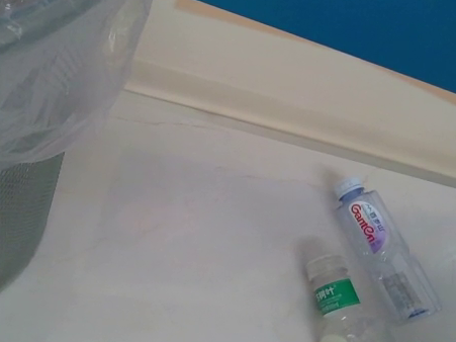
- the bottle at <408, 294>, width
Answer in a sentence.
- The bottle at <408, 294> has a width of 5.2 cm.
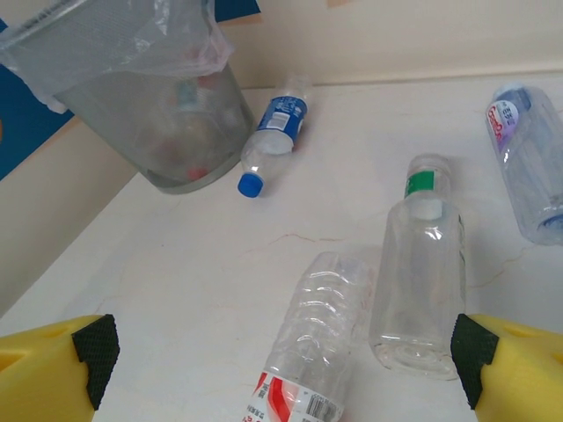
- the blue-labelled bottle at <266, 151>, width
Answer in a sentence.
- The blue-labelled bottle at <266, 151> has a width of 5.7 cm.
